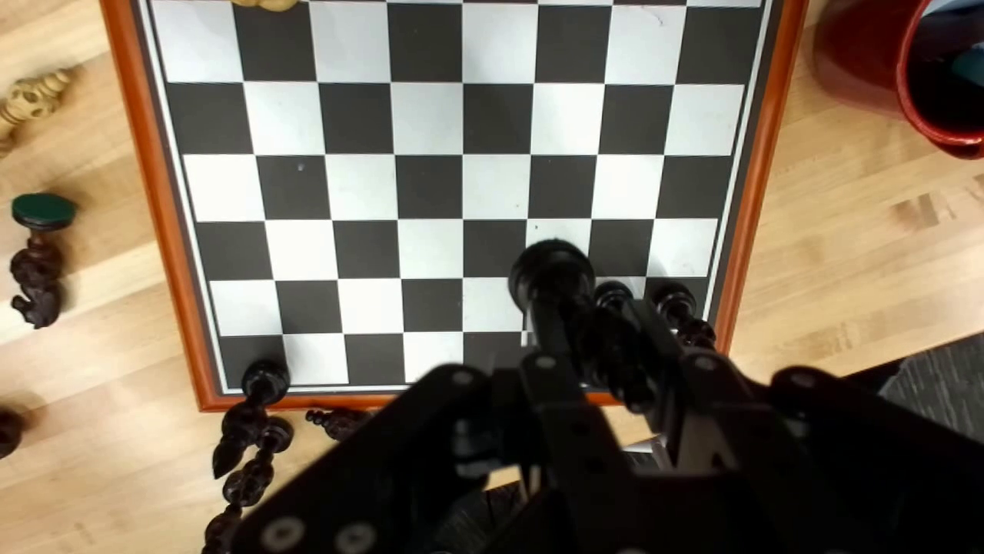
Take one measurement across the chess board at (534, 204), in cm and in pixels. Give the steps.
Physical span ~ 36.7 cm
Endpoints: (151, 204), (757, 204)
Apparent span = 757 - 151 = 606 px
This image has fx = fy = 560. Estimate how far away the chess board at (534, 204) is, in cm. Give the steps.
Depth = focal length * physical span / apparent span = 560 * 36.7 / 606 = 33.9 cm
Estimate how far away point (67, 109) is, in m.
0.325
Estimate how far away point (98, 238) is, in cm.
35.8
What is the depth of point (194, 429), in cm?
42.7
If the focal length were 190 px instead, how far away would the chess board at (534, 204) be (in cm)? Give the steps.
Depth = focal length * physical span / apparent span = 190 * 36.7 / 606 = 11.5 cm
